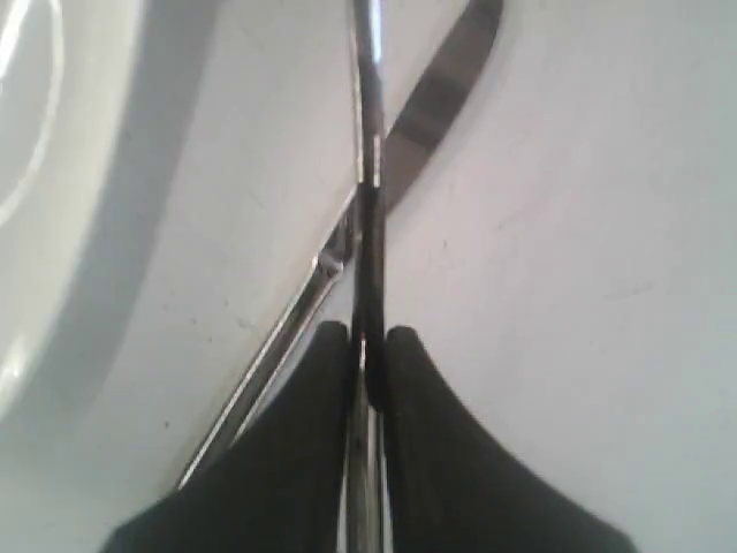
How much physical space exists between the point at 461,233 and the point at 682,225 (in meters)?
0.075

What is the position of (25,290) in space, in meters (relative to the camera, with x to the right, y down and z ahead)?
(-0.114, 0.013, 0.192)

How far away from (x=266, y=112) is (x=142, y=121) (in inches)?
1.57

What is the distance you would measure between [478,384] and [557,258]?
0.168 ft

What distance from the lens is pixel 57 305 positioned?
0.634ft

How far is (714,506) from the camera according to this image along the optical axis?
210mm

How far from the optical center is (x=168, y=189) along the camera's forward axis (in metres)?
0.188

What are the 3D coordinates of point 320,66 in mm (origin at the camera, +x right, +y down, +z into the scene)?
(-15, -60, 186)

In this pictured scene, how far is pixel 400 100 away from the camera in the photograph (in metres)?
0.189

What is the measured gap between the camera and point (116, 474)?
0.658 feet

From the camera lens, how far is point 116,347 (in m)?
0.196

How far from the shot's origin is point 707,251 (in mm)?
196

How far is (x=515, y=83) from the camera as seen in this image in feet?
0.615

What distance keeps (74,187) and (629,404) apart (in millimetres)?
203

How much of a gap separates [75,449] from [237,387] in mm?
61

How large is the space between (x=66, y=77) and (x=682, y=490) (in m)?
0.254

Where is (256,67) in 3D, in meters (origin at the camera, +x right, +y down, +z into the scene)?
(-0.036, -0.059, 0.183)

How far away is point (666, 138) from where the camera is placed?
190 mm
